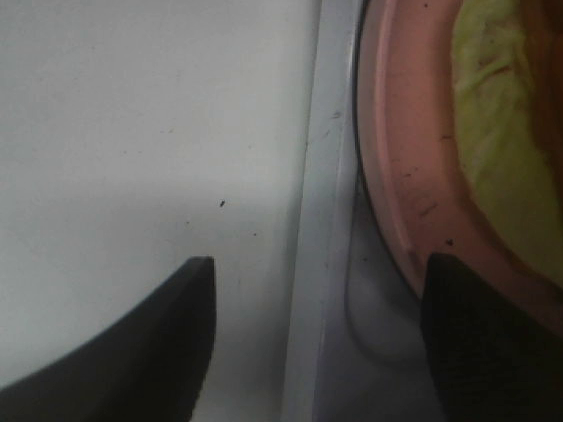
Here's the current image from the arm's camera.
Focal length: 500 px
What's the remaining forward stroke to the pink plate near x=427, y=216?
Roughly 0.055 meters.
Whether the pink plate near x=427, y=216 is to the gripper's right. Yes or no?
Yes.
